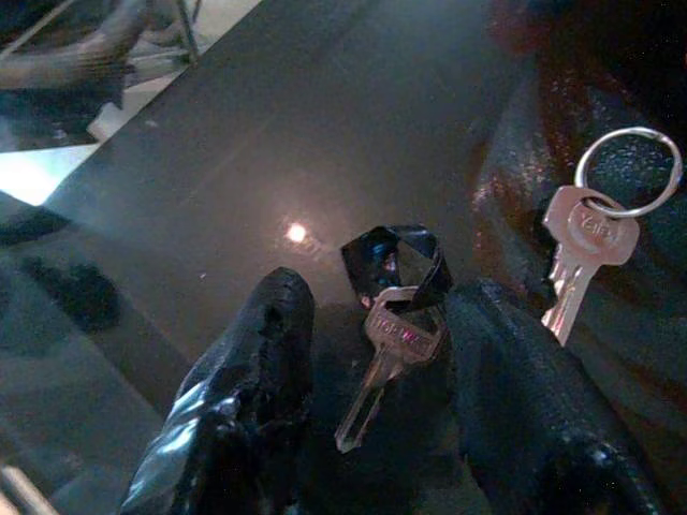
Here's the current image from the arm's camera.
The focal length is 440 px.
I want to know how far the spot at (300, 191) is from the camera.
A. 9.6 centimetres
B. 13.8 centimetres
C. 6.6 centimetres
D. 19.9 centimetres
B
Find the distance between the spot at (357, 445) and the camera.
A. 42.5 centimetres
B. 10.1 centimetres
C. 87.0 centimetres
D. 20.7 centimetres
B
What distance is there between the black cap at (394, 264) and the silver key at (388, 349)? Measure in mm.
24 millimetres.
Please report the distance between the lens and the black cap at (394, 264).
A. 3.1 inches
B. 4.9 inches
B
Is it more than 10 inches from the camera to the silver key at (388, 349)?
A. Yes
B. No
B
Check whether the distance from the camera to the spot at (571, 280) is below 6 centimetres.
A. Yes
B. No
B
